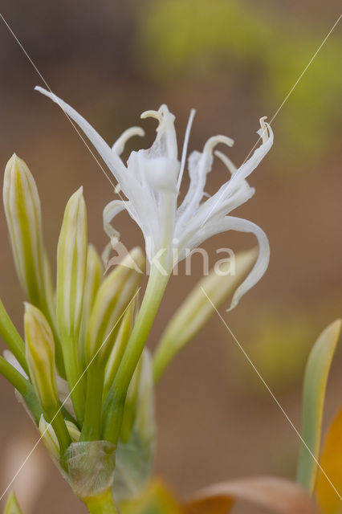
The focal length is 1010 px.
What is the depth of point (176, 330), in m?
0.448
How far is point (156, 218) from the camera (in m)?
0.379
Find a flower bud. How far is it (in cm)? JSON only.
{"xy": [71, 293], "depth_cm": 38.9}
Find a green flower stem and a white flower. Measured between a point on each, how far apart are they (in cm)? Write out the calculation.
Green flower stem: pixel (132, 354), depth ≈ 37.0 cm
White flower: pixel (163, 191), depth ≈ 36.1 cm
Difference across the image ≈ 6.0 cm
Depth difference = 37.0 - 36.1 = 0.9 cm
Straight-line distance = √(difference across the image² + depth difference²) = √(6.0² + 0.9²) = 6.1 cm
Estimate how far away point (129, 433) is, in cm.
42.1
